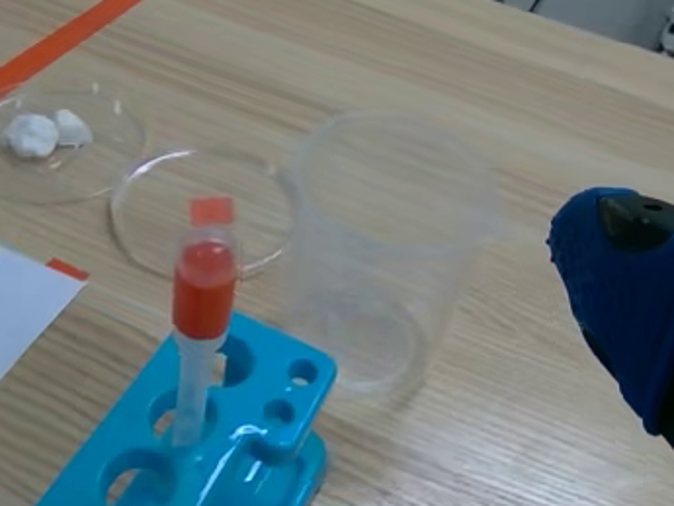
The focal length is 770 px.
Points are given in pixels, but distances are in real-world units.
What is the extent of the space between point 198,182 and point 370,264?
6.35 inches

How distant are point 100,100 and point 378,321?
9.14 inches

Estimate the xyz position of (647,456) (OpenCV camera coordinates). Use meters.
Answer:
(0.128, 0.084, 0.320)

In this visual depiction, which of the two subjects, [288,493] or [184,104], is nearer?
[288,493]

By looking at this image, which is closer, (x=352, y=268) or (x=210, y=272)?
(x=210, y=272)

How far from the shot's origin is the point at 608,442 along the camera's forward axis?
32.1cm

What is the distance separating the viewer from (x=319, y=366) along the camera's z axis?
23.5 cm

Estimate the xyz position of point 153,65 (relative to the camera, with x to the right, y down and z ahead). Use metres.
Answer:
(-0.111, -0.113, 0.455)

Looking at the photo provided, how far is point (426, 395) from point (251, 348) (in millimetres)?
113

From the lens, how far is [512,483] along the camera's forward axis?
0.990ft

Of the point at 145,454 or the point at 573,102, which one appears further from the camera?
the point at 573,102

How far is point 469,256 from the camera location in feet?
0.851

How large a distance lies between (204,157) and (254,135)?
0.113 feet

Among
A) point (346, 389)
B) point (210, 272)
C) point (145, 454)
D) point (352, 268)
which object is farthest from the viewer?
point (346, 389)

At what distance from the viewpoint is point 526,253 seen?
0.392 m

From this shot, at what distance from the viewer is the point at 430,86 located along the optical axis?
484 millimetres

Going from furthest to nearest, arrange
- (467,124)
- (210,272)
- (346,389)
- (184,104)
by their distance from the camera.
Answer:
(467,124), (184,104), (346,389), (210,272)

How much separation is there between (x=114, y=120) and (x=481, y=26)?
0.922 feet

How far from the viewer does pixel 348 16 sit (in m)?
0.531

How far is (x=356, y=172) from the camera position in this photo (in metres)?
0.299

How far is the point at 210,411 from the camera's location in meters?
0.219

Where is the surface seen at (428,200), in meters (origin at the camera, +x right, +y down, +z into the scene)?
(0.035, -0.021, 0.294)

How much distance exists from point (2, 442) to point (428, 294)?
162 millimetres
